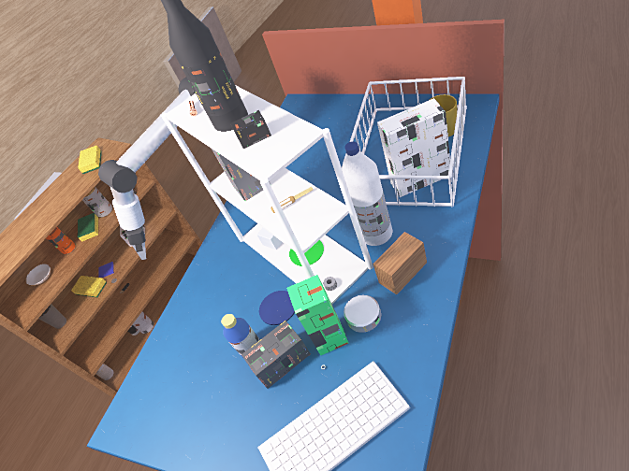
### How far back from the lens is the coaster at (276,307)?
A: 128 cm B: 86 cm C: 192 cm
A

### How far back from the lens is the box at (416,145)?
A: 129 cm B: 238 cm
A

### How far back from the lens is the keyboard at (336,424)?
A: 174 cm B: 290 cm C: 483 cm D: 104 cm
D

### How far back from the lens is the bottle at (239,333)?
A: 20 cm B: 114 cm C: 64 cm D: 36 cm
B

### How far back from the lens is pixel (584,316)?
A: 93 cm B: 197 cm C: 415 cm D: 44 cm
B

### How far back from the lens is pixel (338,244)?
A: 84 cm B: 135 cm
B

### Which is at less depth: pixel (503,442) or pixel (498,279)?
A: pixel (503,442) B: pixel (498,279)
A

